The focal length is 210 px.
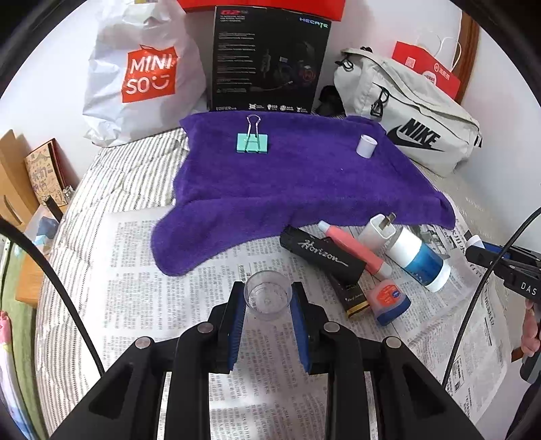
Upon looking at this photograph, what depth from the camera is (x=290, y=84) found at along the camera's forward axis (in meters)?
0.326

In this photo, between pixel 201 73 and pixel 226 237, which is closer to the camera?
pixel 226 237

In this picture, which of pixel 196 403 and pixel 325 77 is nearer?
pixel 196 403

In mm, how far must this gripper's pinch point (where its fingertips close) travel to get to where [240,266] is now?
50

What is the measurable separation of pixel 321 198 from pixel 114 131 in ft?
1.147

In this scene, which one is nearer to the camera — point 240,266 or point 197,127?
point 240,266

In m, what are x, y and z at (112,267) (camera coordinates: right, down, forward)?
(-0.145, 0.030, 0.153)

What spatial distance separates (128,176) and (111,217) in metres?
0.080

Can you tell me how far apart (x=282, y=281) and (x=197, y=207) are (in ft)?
0.287

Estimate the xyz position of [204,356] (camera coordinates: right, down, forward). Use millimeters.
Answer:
(-22, 43, 62)

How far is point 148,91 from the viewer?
213 mm

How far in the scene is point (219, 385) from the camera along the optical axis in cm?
11.3

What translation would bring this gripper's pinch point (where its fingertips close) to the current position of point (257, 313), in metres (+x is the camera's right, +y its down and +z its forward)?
(-0.005, 0.010, -0.017)

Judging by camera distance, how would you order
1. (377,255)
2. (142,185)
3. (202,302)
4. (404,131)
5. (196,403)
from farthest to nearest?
(404,131), (142,185), (377,255), (202,302), (196,403)

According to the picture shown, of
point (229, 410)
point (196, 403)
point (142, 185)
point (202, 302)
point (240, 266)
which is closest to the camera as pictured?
point (196, 403)

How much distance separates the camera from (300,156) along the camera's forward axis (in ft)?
0.909

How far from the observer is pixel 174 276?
0.517 ft

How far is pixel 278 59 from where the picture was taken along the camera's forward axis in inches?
10.90

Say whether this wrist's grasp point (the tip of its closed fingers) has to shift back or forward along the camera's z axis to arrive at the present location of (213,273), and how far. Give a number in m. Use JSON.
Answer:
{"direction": "forward", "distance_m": 0.037}

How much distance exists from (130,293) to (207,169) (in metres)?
0.146

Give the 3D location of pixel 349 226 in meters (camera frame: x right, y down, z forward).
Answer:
(0.090, -0.009, 0.214)

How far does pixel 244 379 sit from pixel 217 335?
0.076 m

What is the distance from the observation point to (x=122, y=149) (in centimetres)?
27.3

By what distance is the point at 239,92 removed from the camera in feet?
1.062

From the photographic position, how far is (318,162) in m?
0.274

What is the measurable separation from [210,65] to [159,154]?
0.194 meters

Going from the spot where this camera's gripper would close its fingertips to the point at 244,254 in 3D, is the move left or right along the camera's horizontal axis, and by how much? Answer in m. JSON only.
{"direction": "left", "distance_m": 0.020}
